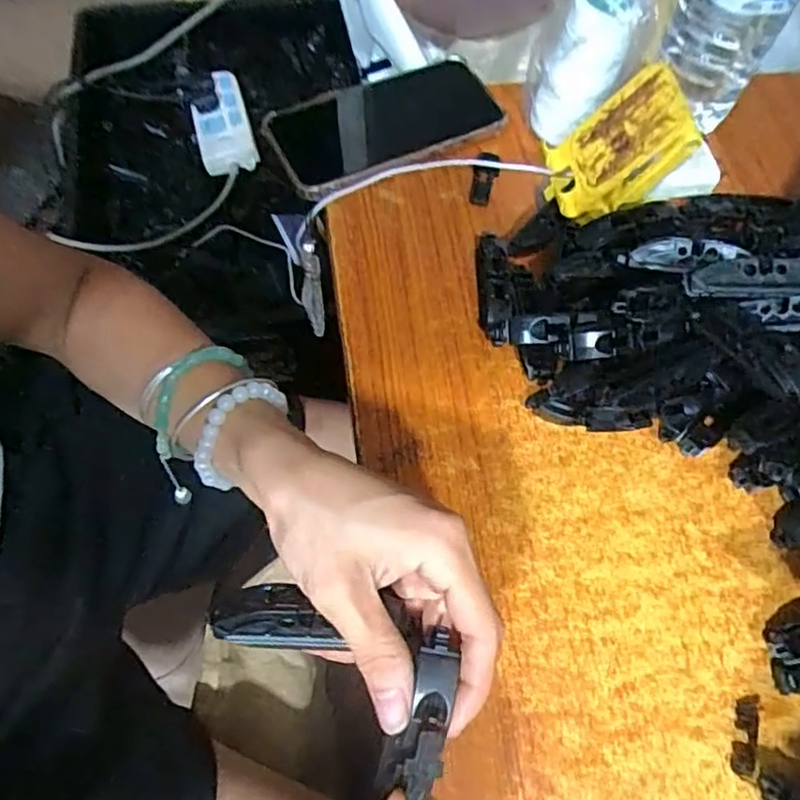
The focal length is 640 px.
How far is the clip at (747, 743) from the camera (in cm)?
31.6
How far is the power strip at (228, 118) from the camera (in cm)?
90.7
